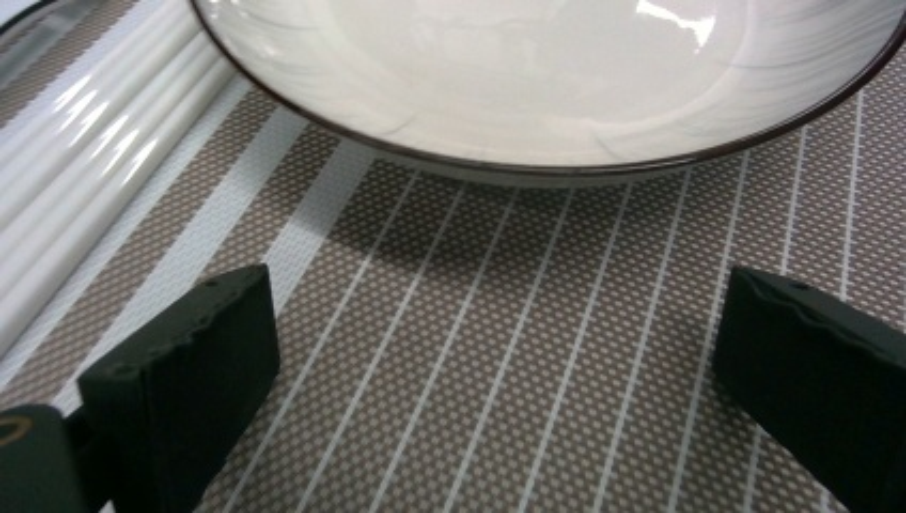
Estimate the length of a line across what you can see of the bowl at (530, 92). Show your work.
Actual size ≈ 10.9 cm
Edge pixels: (272, 92), (853, 92)
Size in the image = 853 − 272 = 581 px
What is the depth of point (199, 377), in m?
0.063
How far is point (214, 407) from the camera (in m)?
0.067
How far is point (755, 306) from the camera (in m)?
0.074
